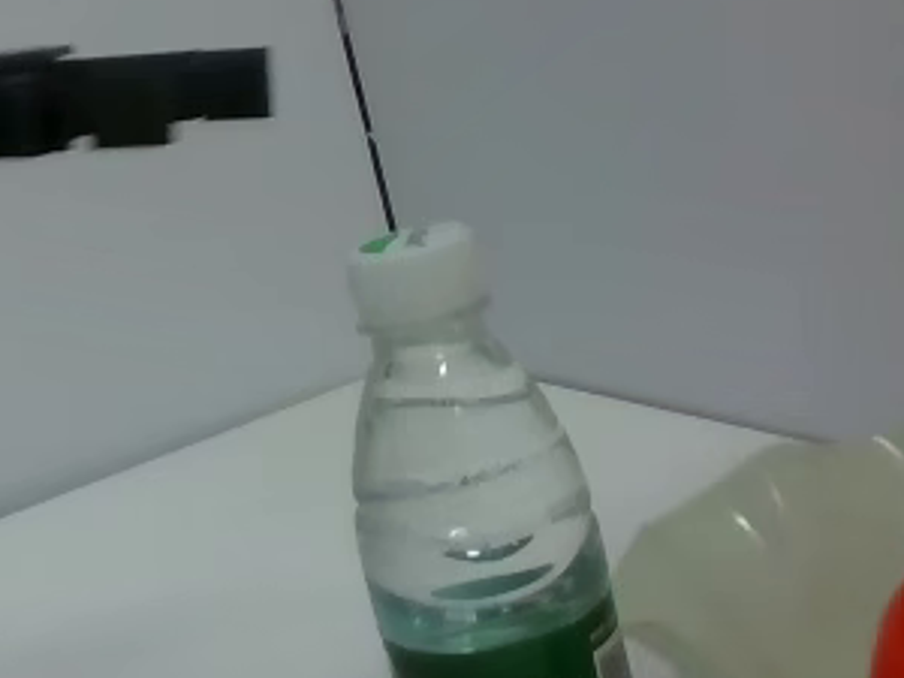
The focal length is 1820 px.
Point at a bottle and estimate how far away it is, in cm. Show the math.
Position in the image: (486, 565)
Edges: (374, 612), (602, 555)
Apparent size = sqrt((602 - 374)**2 + (612 - 555)**2) = 235 px
Physical size ~ 5.8 cm
Distance = focal length * physical size / apparent size = 1820 * 5.8 / 235 = 44.9 cm
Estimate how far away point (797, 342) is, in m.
0.728
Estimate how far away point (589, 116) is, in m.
0.802
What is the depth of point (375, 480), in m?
0.447
